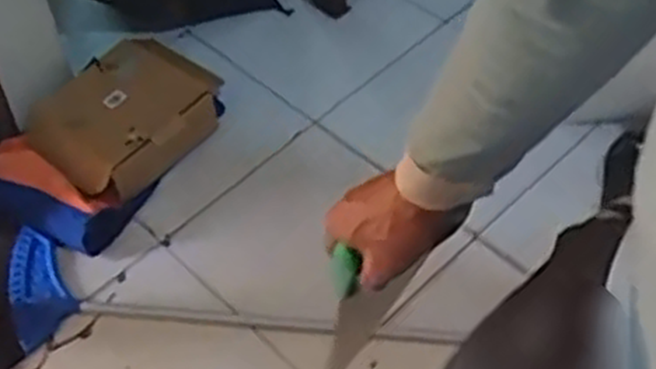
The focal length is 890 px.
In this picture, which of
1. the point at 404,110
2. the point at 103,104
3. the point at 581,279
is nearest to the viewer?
the point at 581,279

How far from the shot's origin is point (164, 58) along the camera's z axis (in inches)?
66.94

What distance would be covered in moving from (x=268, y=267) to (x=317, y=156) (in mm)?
260

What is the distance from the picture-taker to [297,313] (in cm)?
146.4

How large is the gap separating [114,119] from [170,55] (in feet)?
0.767

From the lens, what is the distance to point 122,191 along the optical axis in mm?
1515

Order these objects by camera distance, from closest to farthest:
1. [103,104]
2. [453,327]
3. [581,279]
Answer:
[581,279], [453,327], [103,104]

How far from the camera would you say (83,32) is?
1.757 m

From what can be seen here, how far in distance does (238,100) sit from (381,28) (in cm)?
35.2

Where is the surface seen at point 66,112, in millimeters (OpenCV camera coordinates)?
(-470, -129, 1564)

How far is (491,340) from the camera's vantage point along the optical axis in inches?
28.26

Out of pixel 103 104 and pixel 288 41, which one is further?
pixel 288 41

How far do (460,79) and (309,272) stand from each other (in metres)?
0.953

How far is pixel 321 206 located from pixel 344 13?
46.9 cm

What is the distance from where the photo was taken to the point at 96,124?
1.546m

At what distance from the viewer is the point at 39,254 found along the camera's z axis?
58.34 inches

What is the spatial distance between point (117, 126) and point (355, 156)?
0.449m

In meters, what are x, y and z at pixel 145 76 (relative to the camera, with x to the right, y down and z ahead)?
(-0.343, -0.203, 1.646)

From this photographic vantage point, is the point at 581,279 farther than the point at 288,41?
No

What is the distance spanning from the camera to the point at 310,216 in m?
1.576

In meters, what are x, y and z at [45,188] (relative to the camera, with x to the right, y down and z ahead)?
(-0.481, 0.007, 1.478)

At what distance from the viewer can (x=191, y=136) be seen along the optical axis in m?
1.612
